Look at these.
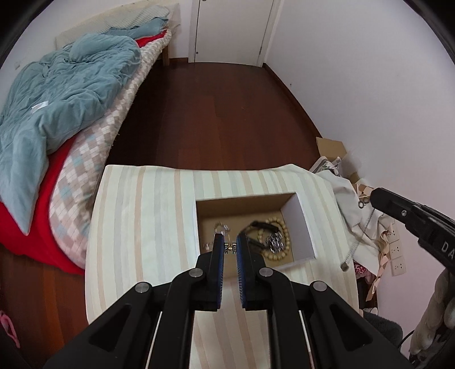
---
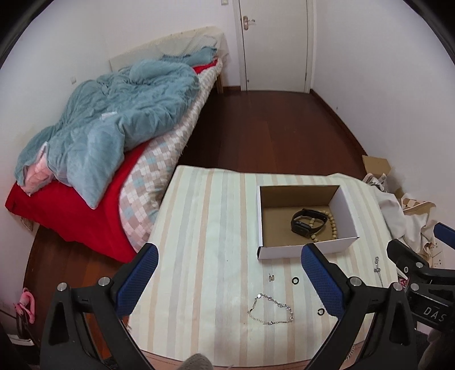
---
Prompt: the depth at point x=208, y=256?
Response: 32.0 cm

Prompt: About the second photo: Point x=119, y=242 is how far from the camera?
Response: 41.8 cm

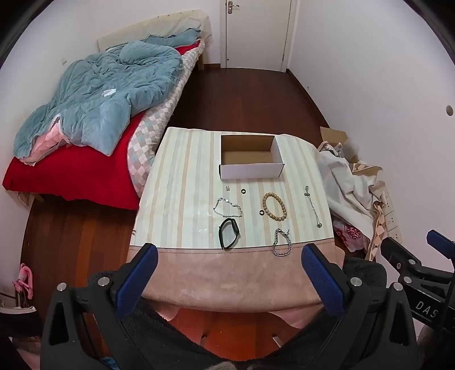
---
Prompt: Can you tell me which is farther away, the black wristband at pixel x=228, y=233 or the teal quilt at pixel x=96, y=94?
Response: The teal quilt

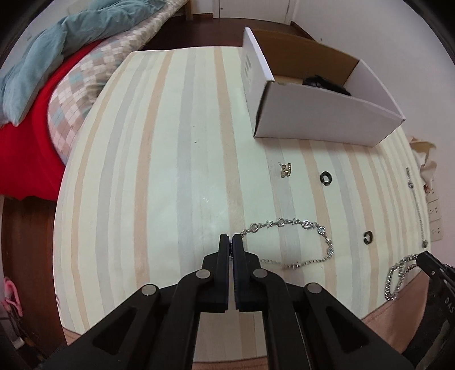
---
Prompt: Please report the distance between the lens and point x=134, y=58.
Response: 22.0 cm

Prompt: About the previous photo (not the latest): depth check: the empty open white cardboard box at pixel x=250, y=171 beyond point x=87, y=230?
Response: No

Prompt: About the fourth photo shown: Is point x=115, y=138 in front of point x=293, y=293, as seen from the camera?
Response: No

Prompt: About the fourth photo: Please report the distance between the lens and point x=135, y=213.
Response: 13.8 cm

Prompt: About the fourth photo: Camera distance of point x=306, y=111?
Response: 12.5 cm

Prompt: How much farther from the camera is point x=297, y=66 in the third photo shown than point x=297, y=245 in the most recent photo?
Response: 153.9 cm

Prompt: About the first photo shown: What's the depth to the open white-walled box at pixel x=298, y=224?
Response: 28.8 cm

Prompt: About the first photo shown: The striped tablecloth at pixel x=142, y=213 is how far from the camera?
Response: 30.7 cm

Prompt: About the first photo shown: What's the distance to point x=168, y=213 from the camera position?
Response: 31.6 cm

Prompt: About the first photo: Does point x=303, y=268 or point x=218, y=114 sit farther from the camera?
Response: Point x=218, y=114

